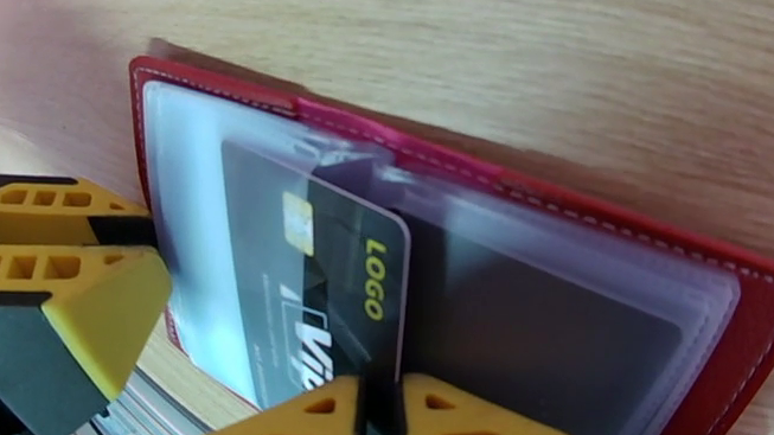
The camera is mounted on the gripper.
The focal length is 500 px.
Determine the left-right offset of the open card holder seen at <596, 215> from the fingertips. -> It comes to 3 centimetres to the right.
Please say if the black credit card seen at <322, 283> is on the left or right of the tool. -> Left, as far as I can tell.
